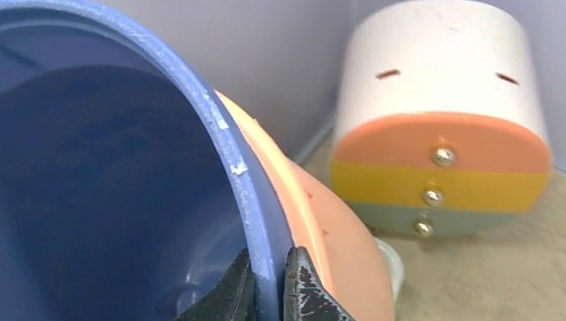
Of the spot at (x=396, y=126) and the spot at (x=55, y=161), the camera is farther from the spot at (x=396, y=126).
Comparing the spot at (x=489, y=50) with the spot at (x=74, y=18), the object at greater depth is the spot at (x=489, y=50).
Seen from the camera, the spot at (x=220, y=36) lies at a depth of 21 inches.
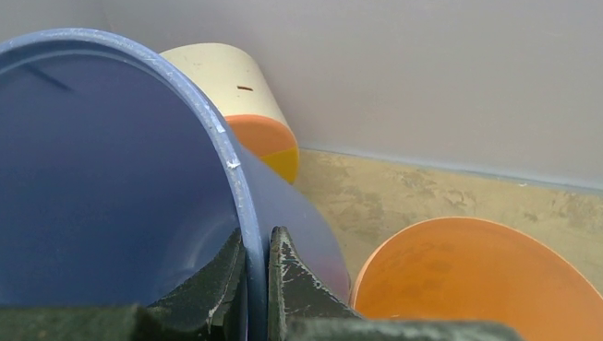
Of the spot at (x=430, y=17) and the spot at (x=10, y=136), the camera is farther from the spot at (x=430, y=17).
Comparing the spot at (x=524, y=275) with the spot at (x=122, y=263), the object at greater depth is the spot at (x=524, y=275).
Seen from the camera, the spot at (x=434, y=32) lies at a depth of 23 inches.
